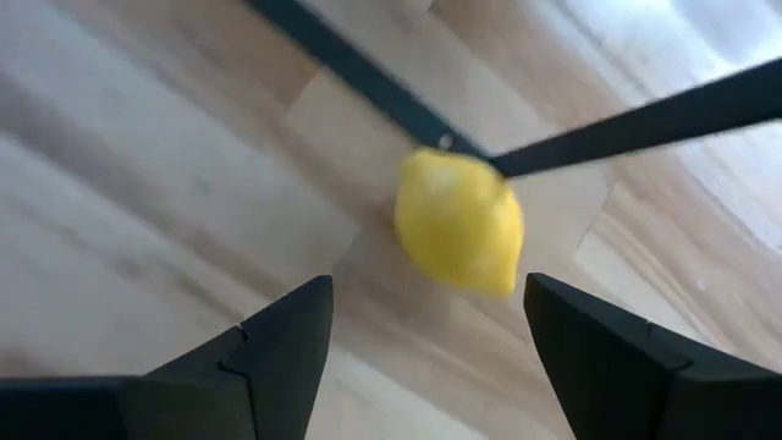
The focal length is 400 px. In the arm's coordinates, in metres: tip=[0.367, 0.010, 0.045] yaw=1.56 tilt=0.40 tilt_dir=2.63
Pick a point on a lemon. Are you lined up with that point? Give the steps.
Lemon: pixel (458, 220)
Where the gripper would land: (398, 264)
Error right in the picture ≈ 0.013 m
Error up in the picture ≈ 0.018 m
Picture right, in the arm's axes = (cos(yaw), sin(yaw)) = (cos(1.56), sin(1.56)) = (0.011, 1.000)
Picture up, in the arm's axes = (-sin(yaw), cos(yaw)) = (-1.000, 0.011)
Move = error right × picture right + error up × picture up = 0.013 × (0.011, 1.000) + 0.018 × (-1.000, 0.011) = (-0.018, 0.013) m
New position = tip + move = (0.367, 0.010) + (-0.018, 0.013) = (0.349, 0.023) m
Length of the move = √((-0.018)² + 0.013²) = 0.022 m
Lined up (within 0.02 m)? 0.022 ≥ 0.02, so no
